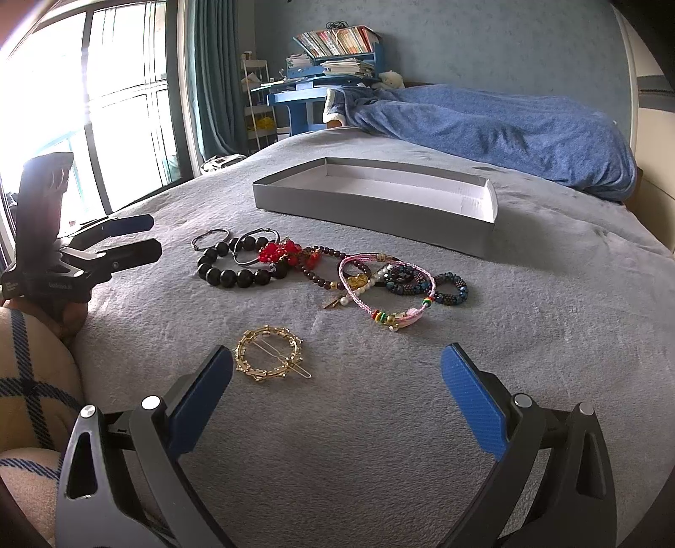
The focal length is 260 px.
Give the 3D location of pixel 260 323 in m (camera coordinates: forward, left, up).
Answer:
(0.162, 0.048, -0.030)

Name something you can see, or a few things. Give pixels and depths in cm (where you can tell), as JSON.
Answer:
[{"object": "window", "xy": [84, 106]}, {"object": "gold round hair clip", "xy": [270, 353], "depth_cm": 14.2}, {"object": "pink cord bracelet", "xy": [387, 286]}, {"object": "black bead bracelet", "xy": [236, 268]}]

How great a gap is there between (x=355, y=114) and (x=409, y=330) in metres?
1.126

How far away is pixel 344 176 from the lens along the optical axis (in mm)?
447

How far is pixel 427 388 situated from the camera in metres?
0.120

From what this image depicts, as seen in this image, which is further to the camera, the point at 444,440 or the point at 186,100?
the point at 186,100

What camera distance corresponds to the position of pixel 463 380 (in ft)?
0.280

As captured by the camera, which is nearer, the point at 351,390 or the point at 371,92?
the point at 351,390

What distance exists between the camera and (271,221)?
30.3cm

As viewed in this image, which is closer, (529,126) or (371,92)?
(529,126)

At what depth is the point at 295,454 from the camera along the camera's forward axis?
9.4 centimetres

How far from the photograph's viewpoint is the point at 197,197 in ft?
1.340

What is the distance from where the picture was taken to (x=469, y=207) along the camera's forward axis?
1.036 feet

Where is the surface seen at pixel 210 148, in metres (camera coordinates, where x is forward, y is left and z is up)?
(1.733, 0.996, 1.038)

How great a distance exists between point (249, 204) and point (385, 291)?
26.3cm

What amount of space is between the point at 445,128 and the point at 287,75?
5.068 ft

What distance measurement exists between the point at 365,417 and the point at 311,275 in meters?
0.111

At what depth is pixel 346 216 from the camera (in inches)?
10.67
